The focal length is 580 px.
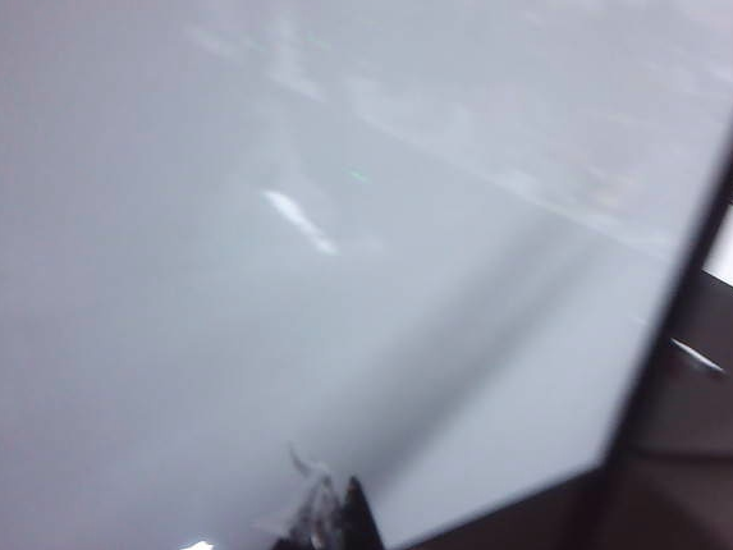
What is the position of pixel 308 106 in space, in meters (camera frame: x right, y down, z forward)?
(-0.033, -0.096, 0.331)

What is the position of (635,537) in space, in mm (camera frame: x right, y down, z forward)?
(677, 663, 1449)

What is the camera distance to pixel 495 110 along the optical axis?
15.38 inches

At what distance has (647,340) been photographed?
62.4 cm

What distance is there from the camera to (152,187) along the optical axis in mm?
316

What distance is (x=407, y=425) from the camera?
503mm

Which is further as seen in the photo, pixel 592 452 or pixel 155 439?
pixel 592 452

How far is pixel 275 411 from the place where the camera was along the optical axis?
425 mm

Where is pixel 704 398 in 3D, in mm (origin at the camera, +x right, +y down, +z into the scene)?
(955, 349, 1614)

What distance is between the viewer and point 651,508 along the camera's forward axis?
5.057 ft

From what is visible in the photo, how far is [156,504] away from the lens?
1.356 feet

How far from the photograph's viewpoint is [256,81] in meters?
0.313

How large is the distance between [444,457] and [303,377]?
0.200 meters

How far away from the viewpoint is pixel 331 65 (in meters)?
0.328

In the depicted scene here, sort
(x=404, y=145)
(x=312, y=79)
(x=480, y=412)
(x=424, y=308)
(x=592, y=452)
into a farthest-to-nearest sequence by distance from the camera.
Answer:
(x=592, y=452), (x=480, y=412), (x=424, y=308), (x=404, y=145), (x=312, y=79)

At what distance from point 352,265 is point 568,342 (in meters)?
0.273

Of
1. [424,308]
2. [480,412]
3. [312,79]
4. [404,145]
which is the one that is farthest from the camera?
[480,412]

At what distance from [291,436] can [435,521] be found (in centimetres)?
23.2

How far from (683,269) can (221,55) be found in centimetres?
51.0

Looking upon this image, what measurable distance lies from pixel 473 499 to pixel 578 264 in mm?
272

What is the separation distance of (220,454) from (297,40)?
0.926 feet

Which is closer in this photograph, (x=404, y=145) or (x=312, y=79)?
(x=312, y=79)

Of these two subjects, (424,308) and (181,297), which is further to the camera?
(424,308)
